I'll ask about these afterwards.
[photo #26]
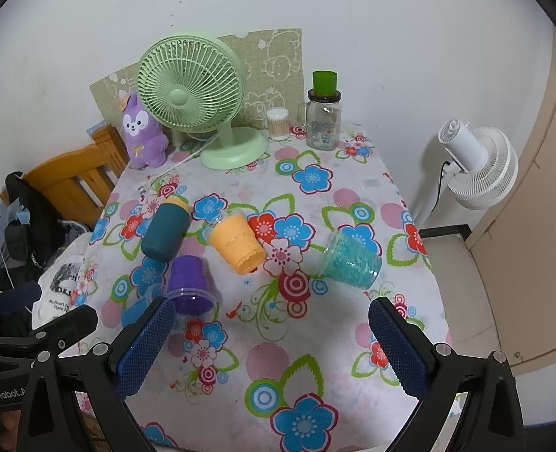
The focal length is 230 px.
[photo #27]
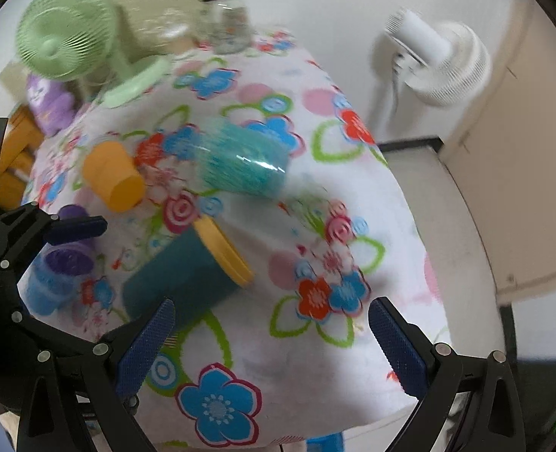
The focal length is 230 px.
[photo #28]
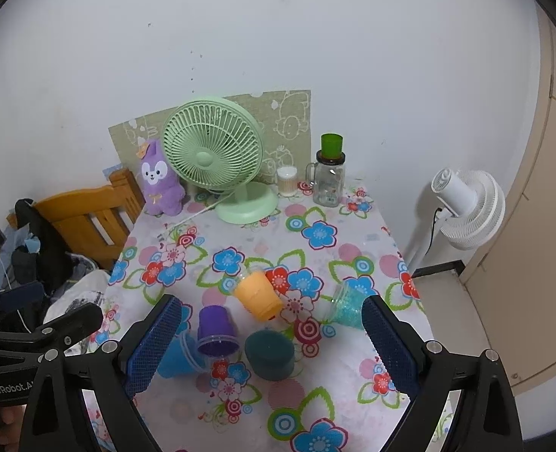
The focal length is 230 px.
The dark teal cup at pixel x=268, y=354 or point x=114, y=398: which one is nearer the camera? point x=114, y=398
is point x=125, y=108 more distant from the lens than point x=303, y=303 yes
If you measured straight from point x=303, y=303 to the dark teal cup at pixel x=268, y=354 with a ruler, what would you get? 0.18 m
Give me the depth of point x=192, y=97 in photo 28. 0.52 m
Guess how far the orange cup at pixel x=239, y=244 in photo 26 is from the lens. 0.33 m
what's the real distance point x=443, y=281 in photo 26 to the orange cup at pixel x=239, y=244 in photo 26 1.22 m
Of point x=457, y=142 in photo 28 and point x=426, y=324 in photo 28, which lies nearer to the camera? point x=426, y=324 in photo 28
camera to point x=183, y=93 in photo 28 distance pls 0.51 m
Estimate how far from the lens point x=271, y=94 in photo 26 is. 0.55 m
